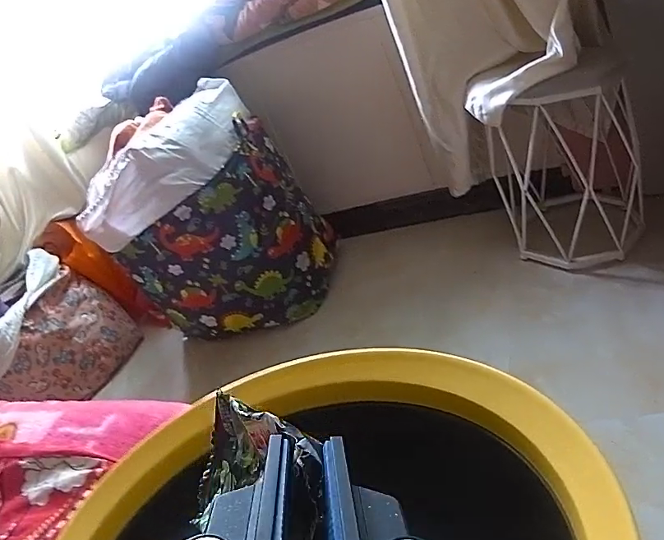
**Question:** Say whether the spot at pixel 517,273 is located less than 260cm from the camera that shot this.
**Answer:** yes

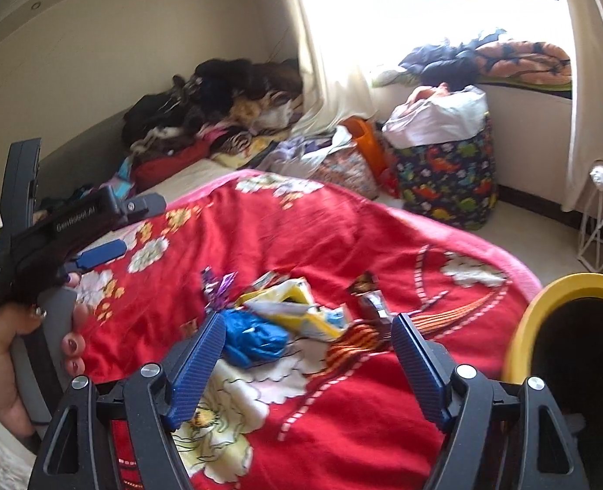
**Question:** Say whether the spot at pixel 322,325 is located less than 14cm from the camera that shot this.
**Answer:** no

